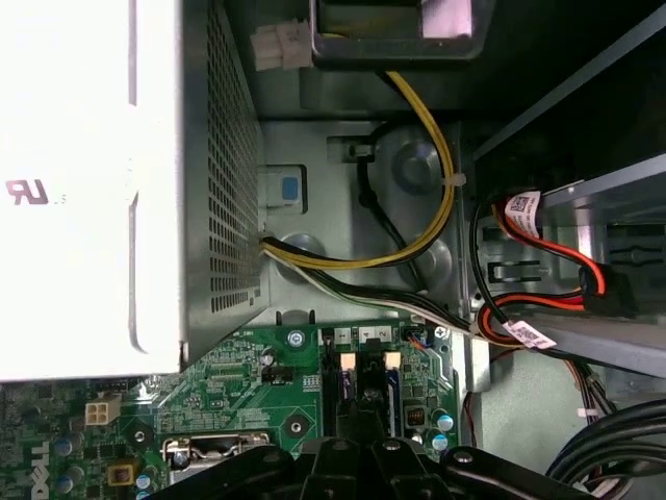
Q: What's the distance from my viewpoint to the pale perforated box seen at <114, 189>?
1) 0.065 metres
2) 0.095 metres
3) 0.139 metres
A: 1
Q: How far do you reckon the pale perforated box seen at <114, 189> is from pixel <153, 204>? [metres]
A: 0.006 metres.
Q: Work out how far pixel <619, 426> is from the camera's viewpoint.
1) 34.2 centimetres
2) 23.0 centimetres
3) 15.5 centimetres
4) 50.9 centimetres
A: 3
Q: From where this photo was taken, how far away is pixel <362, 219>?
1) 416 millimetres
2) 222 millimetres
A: 2
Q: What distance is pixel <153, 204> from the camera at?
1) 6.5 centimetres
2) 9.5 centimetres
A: 1
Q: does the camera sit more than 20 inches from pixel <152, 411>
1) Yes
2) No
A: 2
